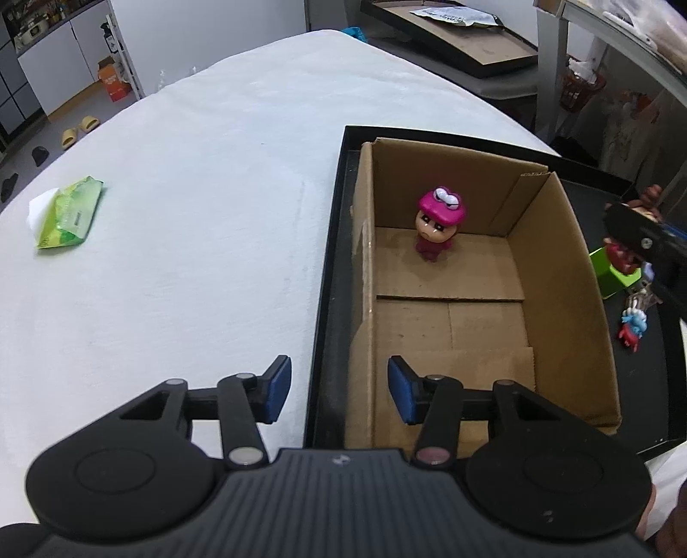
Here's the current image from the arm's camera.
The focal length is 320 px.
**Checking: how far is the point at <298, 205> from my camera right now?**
Roughly 29.4 centimetres from the viewpoint.

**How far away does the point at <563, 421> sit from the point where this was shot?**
About 6.2 centimetres.

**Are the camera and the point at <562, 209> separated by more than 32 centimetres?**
No.

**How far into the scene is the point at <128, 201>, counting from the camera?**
31.6 centimetres or so.

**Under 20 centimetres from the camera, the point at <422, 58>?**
No.

